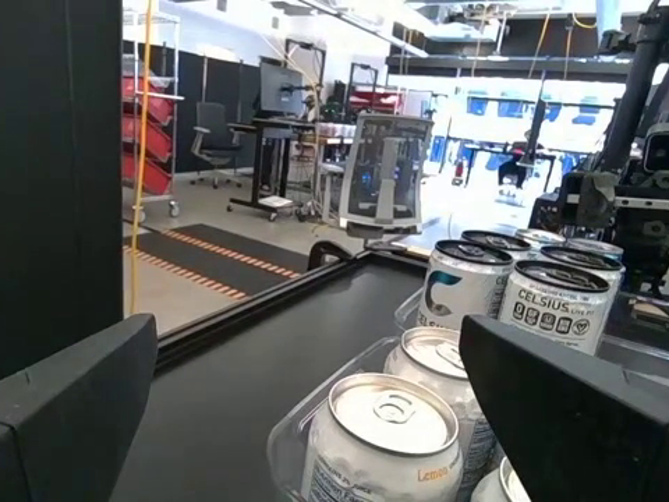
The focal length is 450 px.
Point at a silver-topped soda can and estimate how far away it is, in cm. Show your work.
Location: (382, 446)
Edges: (310, 437), (456, 437)
Size in the image = 456 - 310 = 146 px
Real size ~ 5.8 cm
Depth = focal length * real size / size in the image = 450 * 5.8 / 146 = 17.9 cm
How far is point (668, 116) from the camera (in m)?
0.511
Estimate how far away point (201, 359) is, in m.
0.470
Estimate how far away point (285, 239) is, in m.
4.200
